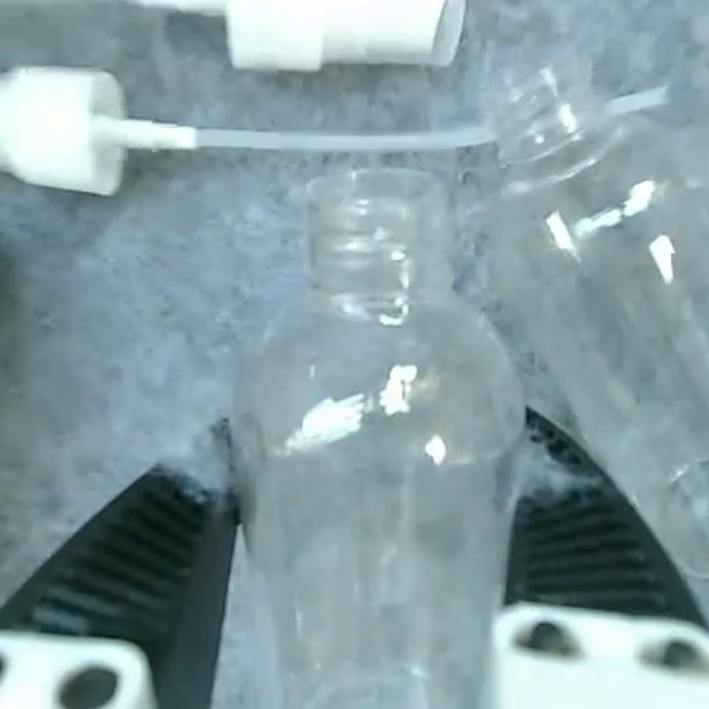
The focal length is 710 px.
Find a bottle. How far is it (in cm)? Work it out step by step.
Position in the image: (379, 423)
Endpoints: (235, 439), (521, 439)
Size in pixels = 521 - 235 = 286 px
True size ≈ 4.7 cm
Depth = focal length · true size / size in pixels = 710 · 4.7 / 286 = 11.7 cm
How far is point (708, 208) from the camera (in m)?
0.15
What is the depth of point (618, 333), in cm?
16.3
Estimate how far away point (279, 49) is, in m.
0.13
